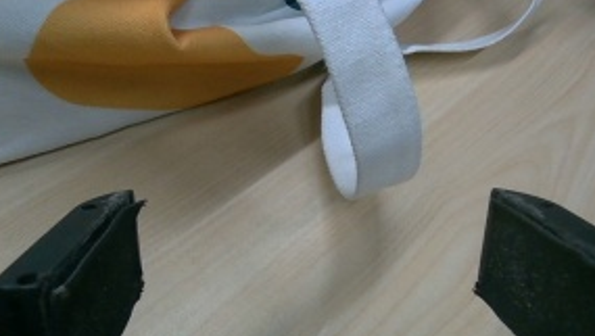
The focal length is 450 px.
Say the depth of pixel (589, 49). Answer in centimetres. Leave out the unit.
30.2
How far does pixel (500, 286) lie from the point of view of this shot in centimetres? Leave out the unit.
9.3
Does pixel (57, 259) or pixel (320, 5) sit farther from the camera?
pixel (320, 5)
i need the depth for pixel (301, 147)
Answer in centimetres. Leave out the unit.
20.5
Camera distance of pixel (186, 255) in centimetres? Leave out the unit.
16.1
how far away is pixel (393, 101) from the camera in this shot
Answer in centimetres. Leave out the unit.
12.6
